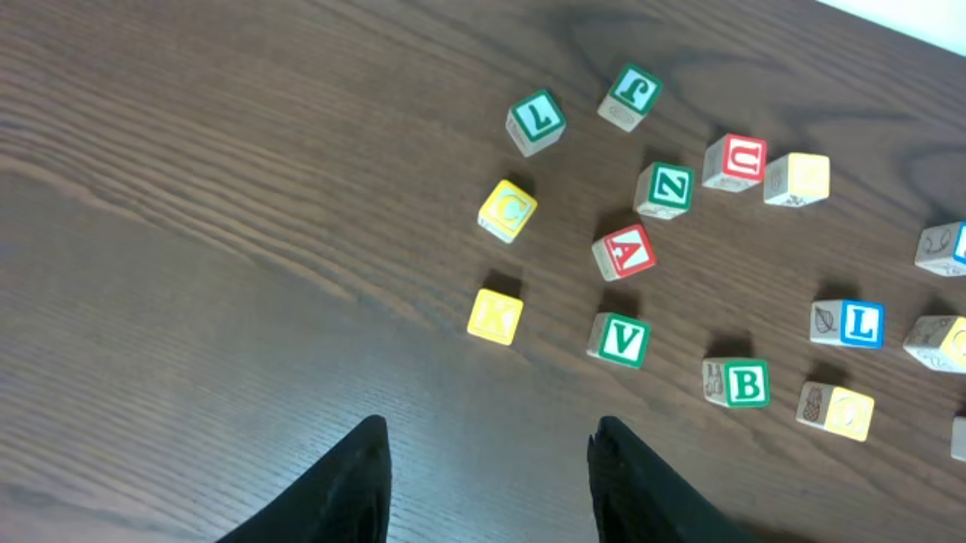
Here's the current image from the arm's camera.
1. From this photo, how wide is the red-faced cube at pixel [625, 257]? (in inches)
I'd say 1.5 inches.
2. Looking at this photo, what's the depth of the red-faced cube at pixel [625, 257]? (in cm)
Its depth is about 32.9 centimeters.
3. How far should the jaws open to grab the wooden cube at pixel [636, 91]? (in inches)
About 1.2 inches.
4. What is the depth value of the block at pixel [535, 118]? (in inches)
Roughly 13.2 inches from the viewpoint.
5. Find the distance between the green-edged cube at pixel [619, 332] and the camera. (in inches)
That's 12.7 inches.
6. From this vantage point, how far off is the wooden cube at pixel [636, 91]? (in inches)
Around 13.4 inches.
